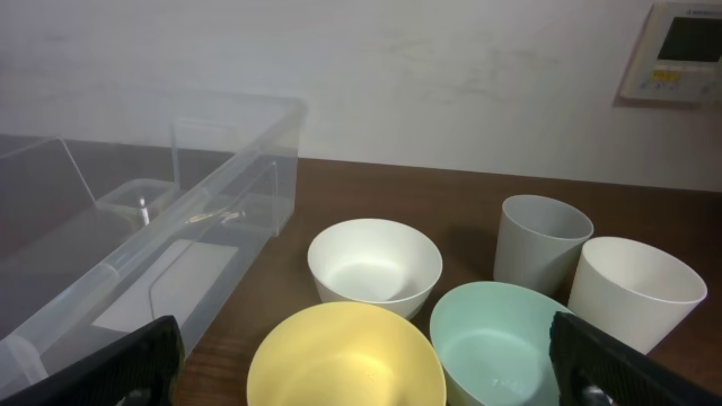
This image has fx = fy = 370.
Say the depth of the point at [282, 94]. Report lengths in inches. -> Depth: 22.9 inches.
Quick one: depth of the point at [534, 378] (inches)? -> The depth is 10.8 inches.
Farther one, the point at [379, 139] or the point at [703, 318]? -> The point at [379, 139] is the more distant one.
